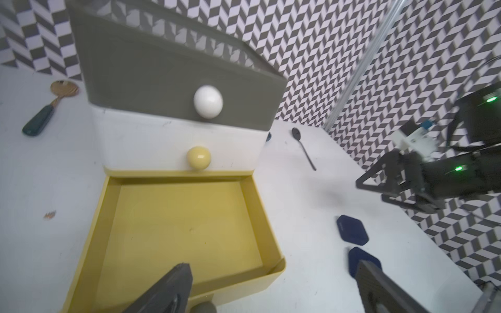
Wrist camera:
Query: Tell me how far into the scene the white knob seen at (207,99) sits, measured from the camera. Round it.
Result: 18 cm.
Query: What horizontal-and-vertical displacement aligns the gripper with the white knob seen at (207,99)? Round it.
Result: 6 cm left, 6 cm up.
